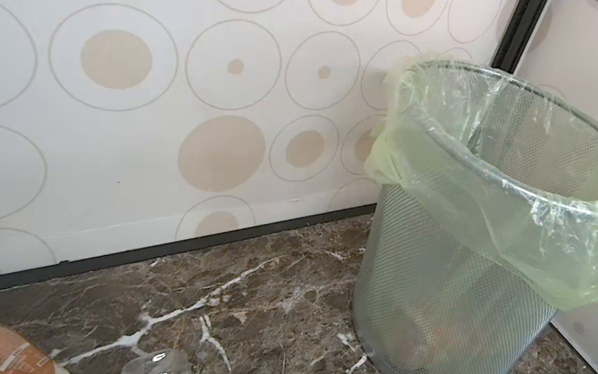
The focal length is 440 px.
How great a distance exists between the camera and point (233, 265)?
1.895 feet

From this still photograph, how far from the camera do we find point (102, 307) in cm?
51.1

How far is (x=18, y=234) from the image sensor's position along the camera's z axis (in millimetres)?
539

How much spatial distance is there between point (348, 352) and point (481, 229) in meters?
0.25

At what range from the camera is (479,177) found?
1.009 ft

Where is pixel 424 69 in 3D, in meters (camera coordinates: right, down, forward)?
(0.130, -0.113, 0.429)

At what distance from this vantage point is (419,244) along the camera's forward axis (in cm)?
39.4

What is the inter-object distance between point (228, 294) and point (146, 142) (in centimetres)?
18.3

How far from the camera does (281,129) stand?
23.48 inches

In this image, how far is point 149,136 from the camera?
0.53 metres

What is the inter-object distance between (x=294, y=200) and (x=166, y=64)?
10.50 inches

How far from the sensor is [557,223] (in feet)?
0.93

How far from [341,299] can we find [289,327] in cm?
7.7

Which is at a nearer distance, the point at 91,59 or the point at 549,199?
the point at 549,199

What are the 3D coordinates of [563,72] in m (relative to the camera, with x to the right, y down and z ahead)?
(0.404, -0.164, 0.589)

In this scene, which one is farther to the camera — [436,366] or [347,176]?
[347,176]

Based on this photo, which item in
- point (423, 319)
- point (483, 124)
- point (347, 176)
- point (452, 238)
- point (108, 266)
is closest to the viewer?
point (452, 238)

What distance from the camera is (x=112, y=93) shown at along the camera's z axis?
0.49 m

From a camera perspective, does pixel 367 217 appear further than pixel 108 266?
Yes

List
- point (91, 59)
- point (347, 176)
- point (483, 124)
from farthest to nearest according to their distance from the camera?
point (347, 176), point (483, 124), point (91, 59)

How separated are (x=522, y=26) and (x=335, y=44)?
31.8 cm

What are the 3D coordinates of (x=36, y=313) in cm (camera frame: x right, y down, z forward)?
(-23.8, 11.0, 49.7)

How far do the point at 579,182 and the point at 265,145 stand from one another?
395 millimetres
